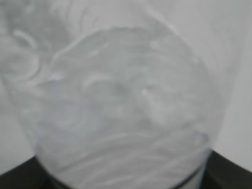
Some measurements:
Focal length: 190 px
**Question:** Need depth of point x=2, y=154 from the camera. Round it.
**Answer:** The range from the camera to point x=2, y=154 is 25 centimeters.

